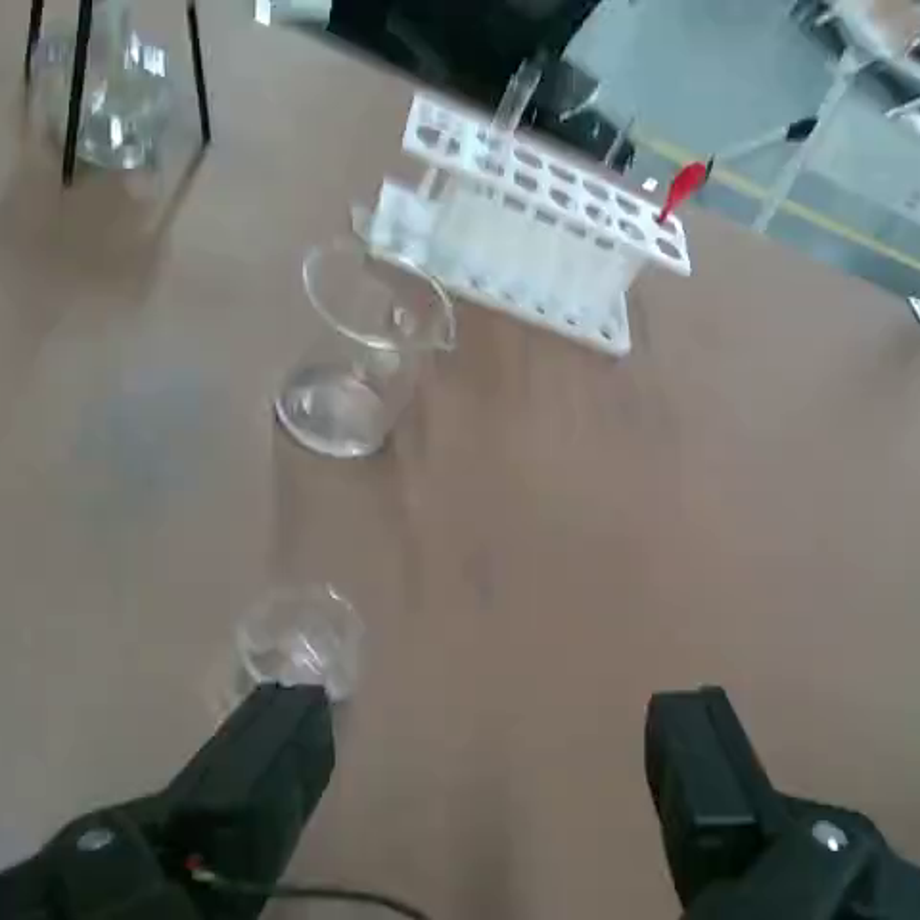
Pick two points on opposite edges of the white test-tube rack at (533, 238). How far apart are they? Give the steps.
Physical span ≈ 11.8 cm
Opposite edges: (500, 308), (563, 158)
Span in pixels = √((563 − 500)² + (308 − 158)²) = 163 px
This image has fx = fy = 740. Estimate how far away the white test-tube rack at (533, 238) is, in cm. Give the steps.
Distance = focal length × physical span / span in pixels = 740 × 11.8 / 163 = 53.6 cm
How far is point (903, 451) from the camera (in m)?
0.729
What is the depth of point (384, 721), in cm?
34.8
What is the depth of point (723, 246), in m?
0.822
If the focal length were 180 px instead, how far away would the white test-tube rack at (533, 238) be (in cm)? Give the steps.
Distance = focal length × physical span / span in pixels = 180 × 11.8 / 163 = 13.0 cm
